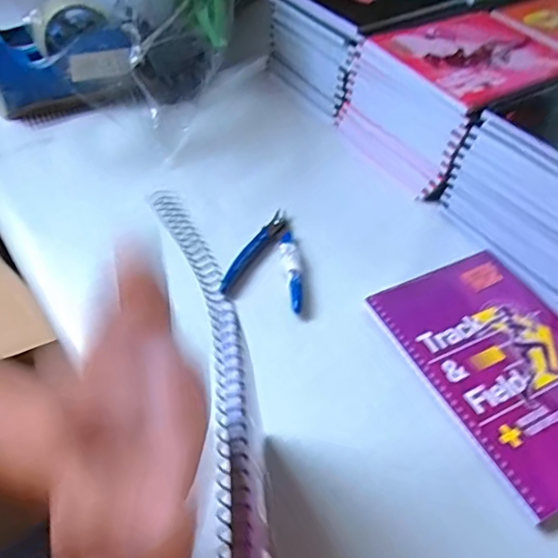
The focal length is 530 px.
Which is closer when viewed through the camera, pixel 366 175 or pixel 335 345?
pixel 335 345

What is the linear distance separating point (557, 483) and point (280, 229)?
0.977ft

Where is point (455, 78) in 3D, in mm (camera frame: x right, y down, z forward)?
(175, -199, 522)

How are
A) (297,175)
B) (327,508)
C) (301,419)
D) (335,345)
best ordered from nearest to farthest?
(327,508)
(301,419)
(335,345)
(297,175)

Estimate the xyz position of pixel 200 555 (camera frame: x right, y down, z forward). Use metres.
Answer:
(-0.027, 0.095, 0.189)

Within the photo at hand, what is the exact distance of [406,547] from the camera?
0.34m

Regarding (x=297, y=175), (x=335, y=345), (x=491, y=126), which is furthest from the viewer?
(x=297, y=175)

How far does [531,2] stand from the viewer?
68.2cm

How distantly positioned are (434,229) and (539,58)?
23.0 centimetres

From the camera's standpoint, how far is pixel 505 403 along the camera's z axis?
1.309ft

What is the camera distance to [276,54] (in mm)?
731

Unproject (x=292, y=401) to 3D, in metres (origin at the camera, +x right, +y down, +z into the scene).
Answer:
(0.010, 0.090, 0.397)

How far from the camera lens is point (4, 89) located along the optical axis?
23.09 inches

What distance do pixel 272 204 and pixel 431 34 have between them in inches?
10.29

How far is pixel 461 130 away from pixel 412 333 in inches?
8.27

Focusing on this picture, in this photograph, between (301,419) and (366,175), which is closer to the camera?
(301,419)

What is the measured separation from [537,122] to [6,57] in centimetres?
54.7

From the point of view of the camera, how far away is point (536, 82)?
1.750 feet

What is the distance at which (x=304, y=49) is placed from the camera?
2.193 feet

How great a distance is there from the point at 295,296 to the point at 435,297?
0.396 feet

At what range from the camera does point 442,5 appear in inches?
25.67

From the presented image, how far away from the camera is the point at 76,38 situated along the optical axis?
573 millimetres

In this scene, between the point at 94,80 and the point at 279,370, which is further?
the point at 94,80
